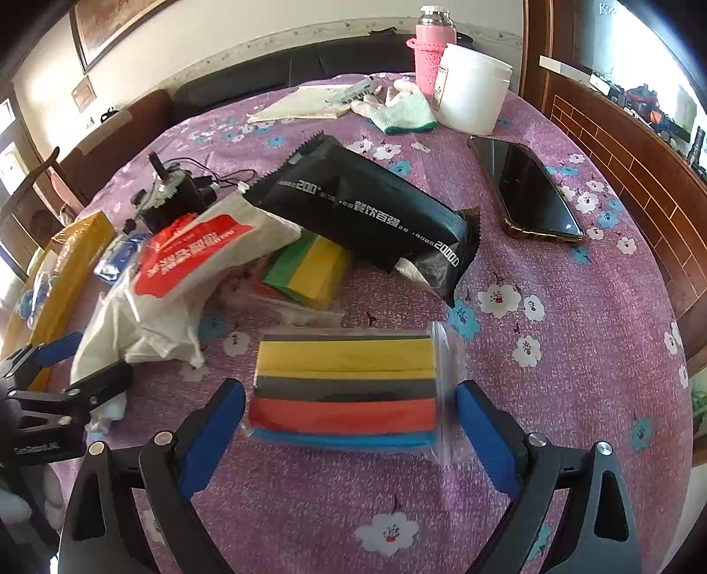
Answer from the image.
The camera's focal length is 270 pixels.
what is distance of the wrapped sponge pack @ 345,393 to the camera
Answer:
4.2 inches
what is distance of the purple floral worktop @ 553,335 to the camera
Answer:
4.9 inches
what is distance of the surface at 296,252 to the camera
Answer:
6.0 inches
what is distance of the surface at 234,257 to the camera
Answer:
5.4 inches
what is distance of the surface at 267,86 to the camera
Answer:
41.4 inches
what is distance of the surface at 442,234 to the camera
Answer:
5.2 inches
